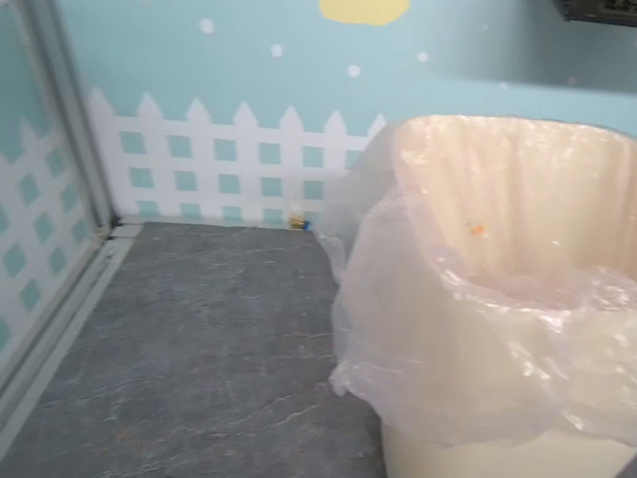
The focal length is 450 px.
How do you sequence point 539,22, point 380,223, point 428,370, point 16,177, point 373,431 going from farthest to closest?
point 16,177
point 539,22
point 373,431
point 380,223
point 428,370

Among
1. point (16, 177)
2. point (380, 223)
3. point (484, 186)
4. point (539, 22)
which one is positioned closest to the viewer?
point (380, 223)

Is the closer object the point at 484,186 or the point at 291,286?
the point at 484,186

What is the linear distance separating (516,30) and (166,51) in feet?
1.410

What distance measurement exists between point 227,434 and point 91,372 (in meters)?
0.157

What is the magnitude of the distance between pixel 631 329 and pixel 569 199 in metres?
0.208

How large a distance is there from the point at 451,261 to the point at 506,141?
0.615 feet

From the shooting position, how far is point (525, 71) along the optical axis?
0.562 meters

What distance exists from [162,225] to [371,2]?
0.394m

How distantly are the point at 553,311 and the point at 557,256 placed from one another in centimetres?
23.4

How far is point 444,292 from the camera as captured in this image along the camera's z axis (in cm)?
19.6

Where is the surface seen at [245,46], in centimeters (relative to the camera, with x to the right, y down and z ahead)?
(-8.2, -22.0, 58.3)

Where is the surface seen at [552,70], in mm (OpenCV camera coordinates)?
(309, -209, 557)

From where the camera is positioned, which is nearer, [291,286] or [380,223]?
[380,223]

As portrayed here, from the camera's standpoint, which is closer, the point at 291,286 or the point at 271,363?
the point at 271,363

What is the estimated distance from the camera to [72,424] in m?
0.452

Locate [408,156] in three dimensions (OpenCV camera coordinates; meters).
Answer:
(0.069, -0.057, 0.330)

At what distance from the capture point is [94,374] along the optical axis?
492 mm

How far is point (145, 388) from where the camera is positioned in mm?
477

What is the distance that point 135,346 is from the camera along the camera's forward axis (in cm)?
51.6

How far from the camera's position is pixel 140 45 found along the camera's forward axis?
0.595 meters

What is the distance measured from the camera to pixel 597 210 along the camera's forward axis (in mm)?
349

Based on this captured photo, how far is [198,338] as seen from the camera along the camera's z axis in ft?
1.722
